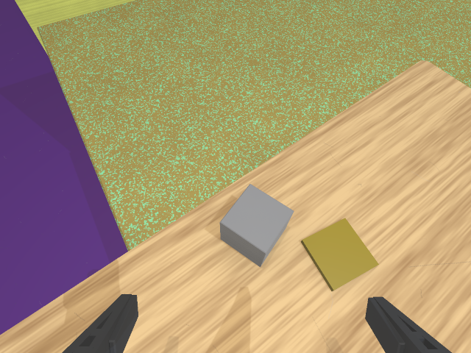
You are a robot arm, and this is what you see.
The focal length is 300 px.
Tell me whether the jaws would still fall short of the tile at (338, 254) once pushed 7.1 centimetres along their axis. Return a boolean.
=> true
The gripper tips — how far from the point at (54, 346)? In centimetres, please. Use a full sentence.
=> The separation between the fingertips and the point at (54, 346) measures 19.7 centimetres.
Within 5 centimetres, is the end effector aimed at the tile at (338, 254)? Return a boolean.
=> false
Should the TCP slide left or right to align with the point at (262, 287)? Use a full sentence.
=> Aligning the TCP with the point at (262, 287) requires a shift to the right.
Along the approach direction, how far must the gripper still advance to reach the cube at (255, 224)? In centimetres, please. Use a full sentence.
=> In the gripper's forward direction, the gap from the tips to the cube at (255, 224) measures 11.5 centimetres.
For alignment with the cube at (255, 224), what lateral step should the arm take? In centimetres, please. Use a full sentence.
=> The side offset from the fingertips to the cube at (255, 224) works out to 0.9 centimetres right.
